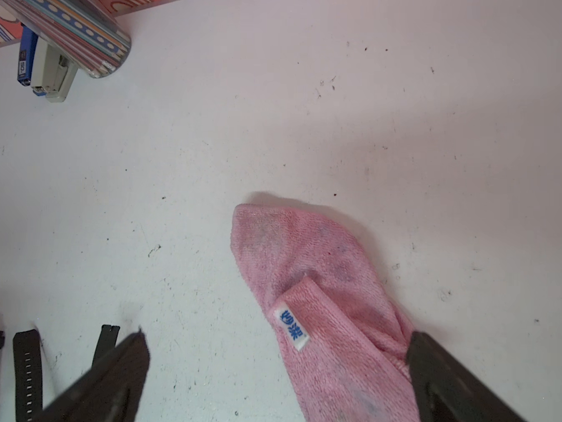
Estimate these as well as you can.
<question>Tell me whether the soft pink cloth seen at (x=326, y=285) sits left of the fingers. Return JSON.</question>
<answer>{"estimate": false}</answer>
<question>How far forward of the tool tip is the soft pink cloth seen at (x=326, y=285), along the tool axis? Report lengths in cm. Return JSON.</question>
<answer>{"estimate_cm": 12.2}</answer>
